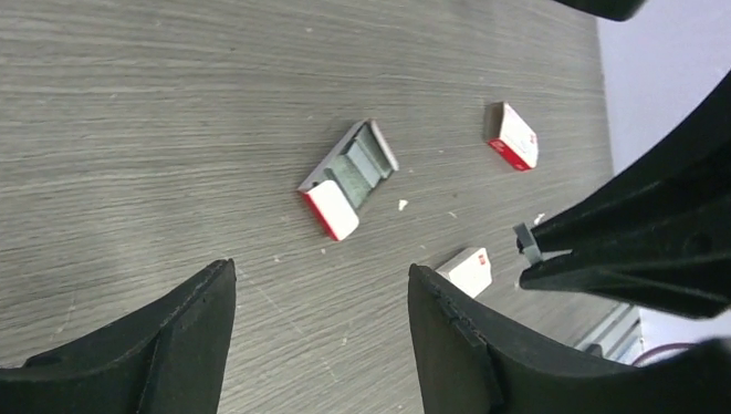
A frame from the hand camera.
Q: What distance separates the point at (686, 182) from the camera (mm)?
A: 187 millimeters
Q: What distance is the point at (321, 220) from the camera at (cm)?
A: 27 centimeters
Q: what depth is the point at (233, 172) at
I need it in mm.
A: 236 millimeters
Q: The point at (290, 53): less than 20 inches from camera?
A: yes
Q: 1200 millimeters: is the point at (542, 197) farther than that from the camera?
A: no
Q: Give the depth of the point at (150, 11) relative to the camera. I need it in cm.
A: 21 centimeters
